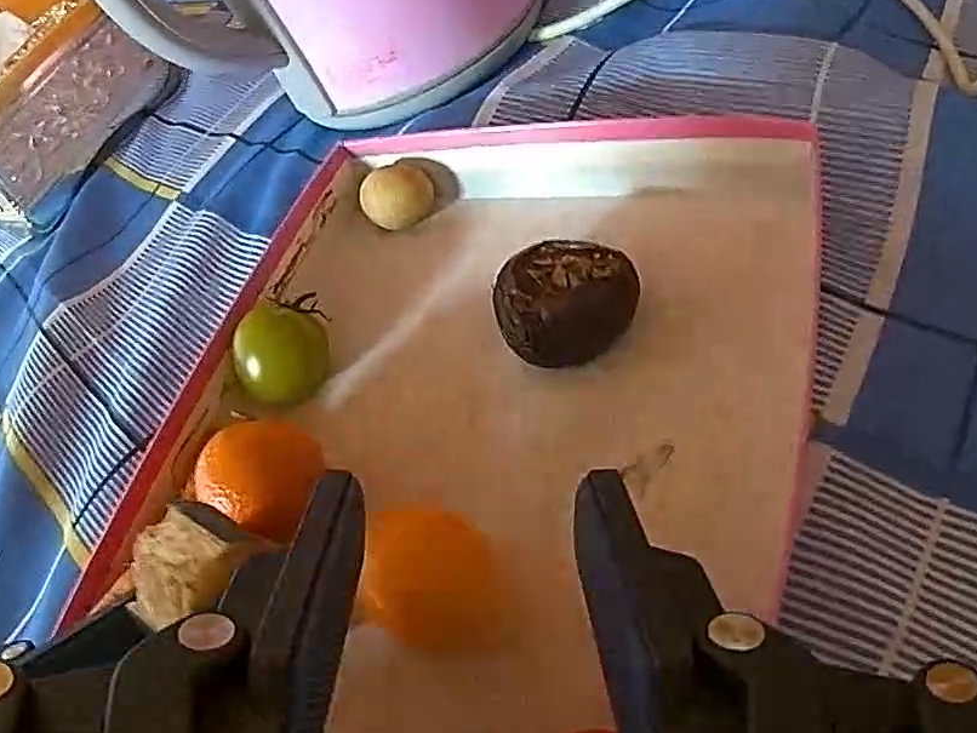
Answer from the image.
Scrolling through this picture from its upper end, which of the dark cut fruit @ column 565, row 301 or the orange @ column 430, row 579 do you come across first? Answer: the dark cut fruit
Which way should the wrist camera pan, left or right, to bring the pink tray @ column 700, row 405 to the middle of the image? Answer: right
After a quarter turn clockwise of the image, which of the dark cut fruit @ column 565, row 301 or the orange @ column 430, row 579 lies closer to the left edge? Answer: the orange
